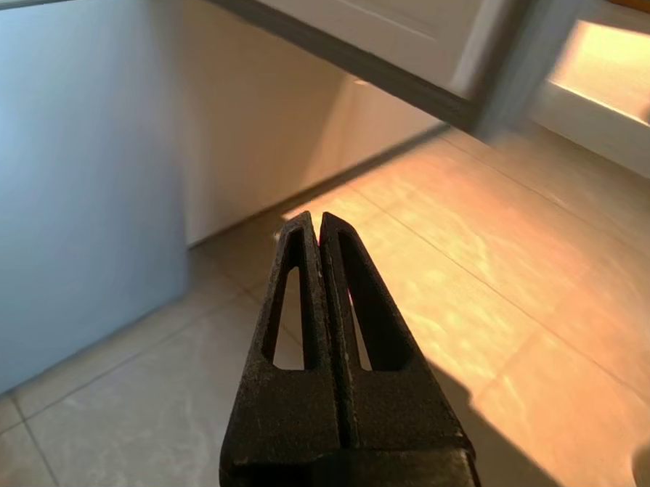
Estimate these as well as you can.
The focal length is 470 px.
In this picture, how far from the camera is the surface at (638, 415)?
129.1 cm.
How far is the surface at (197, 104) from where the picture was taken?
90.5 cm.
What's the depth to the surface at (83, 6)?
62.9 cm.
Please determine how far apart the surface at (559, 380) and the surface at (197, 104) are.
115.2 cm.
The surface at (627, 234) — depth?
177.7 cm.
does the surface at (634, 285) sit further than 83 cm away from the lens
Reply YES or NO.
YES.
